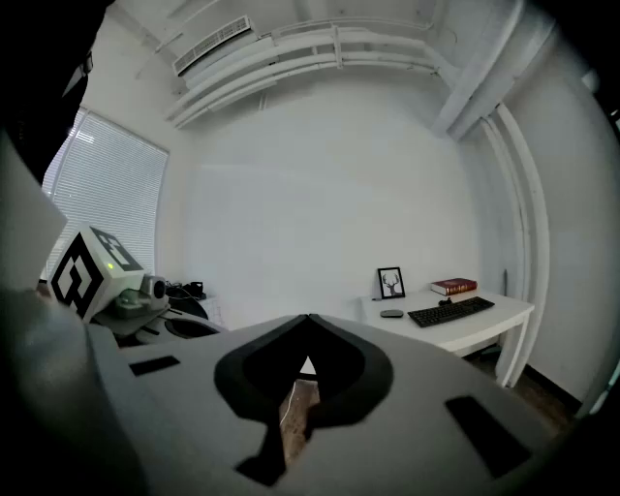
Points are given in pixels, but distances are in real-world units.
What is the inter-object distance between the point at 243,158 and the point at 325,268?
122.2 cm

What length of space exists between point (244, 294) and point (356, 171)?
4.233 ft

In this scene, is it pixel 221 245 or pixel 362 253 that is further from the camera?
pixel 221 245

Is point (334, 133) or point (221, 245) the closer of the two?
point (334, 133)

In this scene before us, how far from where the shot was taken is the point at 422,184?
0.882 m

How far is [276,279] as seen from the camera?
3.457 ft

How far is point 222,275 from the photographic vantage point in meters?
1.155

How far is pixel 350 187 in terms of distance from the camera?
3.218ft

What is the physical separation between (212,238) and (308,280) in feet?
3.113

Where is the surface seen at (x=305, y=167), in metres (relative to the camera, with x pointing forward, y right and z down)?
(1.045, -0.041, -0.607)

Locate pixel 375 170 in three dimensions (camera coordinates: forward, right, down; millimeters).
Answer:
(950, 470, -548)

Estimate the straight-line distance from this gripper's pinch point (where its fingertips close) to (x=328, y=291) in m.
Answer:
0.917

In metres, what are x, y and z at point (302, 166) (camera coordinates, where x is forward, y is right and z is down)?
(1.050, -0.064, -0.619)

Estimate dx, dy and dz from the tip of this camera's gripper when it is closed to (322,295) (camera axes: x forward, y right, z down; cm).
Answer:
(87.7, 8.4, 29.4)

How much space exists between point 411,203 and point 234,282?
58.78 inches

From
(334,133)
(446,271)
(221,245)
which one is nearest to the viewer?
(446,271)

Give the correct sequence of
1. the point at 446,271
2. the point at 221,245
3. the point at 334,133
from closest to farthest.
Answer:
the point at 446,271 < the point at 334,133 < the point at 221,245

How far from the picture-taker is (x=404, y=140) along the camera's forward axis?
2.984 ft

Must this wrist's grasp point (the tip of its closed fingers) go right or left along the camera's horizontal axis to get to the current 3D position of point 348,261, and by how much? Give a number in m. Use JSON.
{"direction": "right", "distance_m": 0.258}

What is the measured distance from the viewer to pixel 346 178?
98.7 cm

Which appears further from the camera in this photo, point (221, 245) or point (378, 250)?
point (221, 245)

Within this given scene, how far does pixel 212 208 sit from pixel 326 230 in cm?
108.2

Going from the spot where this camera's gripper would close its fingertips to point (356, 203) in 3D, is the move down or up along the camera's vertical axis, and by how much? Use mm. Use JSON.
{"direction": "up", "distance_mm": 345}

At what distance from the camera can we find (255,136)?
1156mm

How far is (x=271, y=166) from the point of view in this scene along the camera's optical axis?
1.103 meters

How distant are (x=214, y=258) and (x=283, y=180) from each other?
0.906m

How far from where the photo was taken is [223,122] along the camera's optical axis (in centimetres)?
127.6
